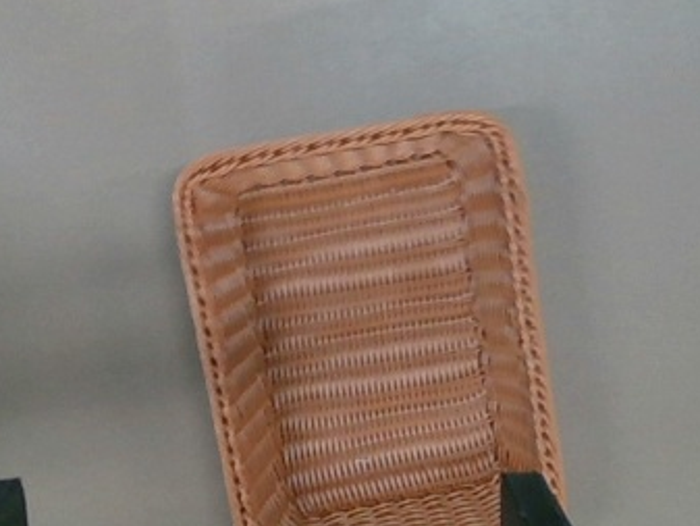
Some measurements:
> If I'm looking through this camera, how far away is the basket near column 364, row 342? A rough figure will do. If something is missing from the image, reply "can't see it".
64 cm
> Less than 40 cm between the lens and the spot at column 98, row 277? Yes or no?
No
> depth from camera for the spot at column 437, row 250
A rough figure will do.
62 cm
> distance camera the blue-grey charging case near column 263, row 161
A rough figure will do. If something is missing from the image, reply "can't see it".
can't see it
